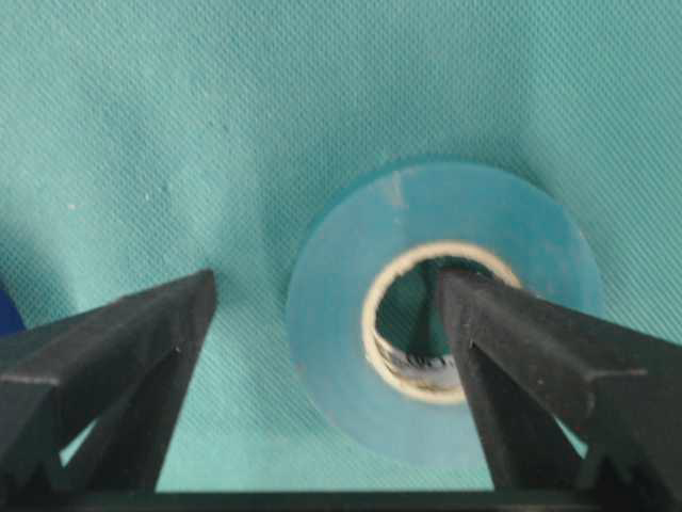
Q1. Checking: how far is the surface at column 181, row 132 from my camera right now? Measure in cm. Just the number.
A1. 15.3

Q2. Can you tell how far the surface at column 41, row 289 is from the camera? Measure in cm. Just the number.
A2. 16.2

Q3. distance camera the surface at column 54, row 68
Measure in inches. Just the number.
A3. 5.9

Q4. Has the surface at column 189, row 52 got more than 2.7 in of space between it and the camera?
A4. yes

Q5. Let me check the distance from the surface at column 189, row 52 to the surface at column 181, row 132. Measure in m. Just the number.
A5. 0.017

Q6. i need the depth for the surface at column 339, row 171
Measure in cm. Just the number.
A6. 15.6

